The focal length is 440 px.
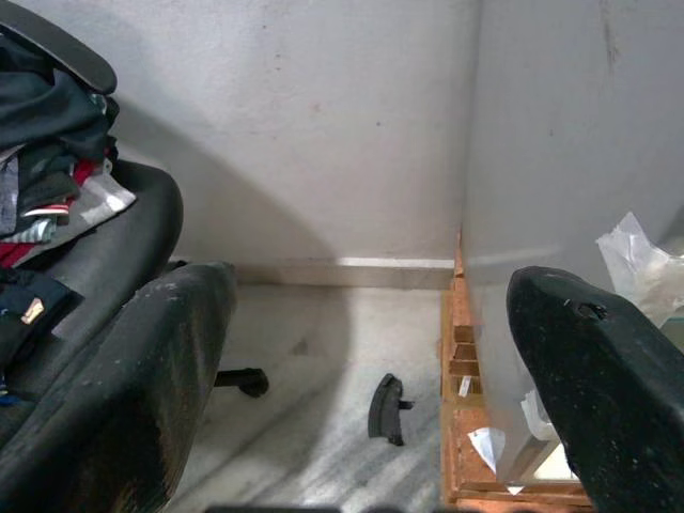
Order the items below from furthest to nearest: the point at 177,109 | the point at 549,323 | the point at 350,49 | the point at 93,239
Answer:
1. the point at 177,109
2. the point at 350,49
3. the point at 93,239
4. the point at 549,323

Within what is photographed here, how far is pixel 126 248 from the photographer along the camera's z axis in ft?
1.687

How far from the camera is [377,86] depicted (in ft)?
2.029

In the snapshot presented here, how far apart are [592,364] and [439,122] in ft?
2.055

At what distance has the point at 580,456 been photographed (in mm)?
75

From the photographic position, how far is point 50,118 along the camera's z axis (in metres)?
0.466

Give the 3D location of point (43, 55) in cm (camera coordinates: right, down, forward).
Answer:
(-34.2, -23.1, 49.3)

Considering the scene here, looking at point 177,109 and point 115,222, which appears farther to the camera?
point 177,109

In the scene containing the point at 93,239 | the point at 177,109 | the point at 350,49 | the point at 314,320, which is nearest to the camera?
the point at 93,239

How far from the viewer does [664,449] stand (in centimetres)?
5.6

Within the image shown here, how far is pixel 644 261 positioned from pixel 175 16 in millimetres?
620

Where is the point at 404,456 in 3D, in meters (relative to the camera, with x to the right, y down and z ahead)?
(0.106, 0.348, 0.755)

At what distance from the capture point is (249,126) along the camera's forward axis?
0.697 meters

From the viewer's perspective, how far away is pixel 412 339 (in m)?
0.885

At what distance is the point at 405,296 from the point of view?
0.945 meters

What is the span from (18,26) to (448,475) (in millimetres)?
804

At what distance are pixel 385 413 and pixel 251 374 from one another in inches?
10.18

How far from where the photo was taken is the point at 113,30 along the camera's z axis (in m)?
0.597

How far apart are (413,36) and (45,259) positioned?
1.701 ft

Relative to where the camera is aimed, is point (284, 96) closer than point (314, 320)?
Yes

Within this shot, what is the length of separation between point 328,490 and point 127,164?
605 millimetres

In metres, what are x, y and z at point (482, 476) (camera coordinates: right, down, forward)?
(0.176, 0.277, 0.548)
